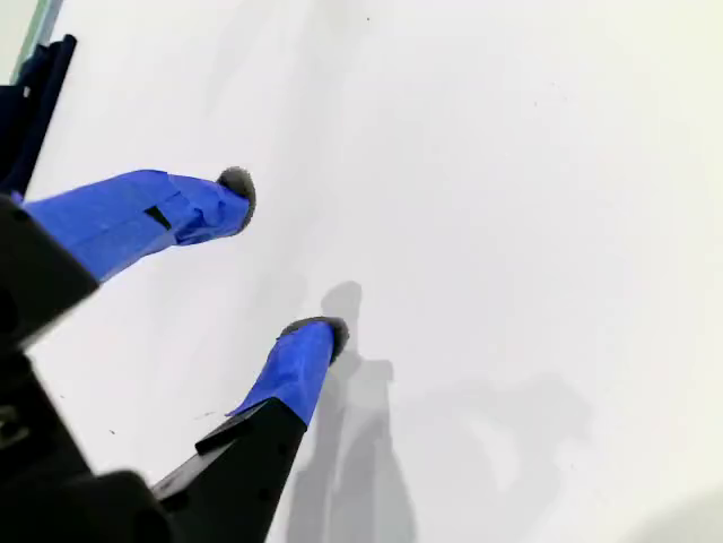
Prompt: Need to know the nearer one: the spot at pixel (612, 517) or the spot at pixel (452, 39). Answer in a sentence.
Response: Comparing the spot at pixel (612, 517) and the spot at pixel (452, 39), the smaller distance from the camera belongs to the spot at pixel (612, 517).

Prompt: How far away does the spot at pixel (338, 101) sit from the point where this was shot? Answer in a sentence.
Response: The camera sees the spot at pixel (338, 101) at a depth of 7.8 inches.

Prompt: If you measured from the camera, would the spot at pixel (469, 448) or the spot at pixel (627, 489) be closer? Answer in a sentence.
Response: Checking the spot at pixel (469, 448) against the spot at pixel (627, 489), the one with less depth is the spot at pixel (627, 489).

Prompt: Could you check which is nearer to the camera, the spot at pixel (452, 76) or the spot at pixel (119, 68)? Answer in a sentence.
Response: Checking the spot at pixel (452, 76) against the spot at pixel (119, 68), the one with less depth is the spot at pixel (452, 76).

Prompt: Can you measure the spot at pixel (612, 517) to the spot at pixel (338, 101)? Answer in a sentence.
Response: As the crow flies, the spot at pixel (612, 517) to the spot at pixel (338, 101) is 6.3 inches.

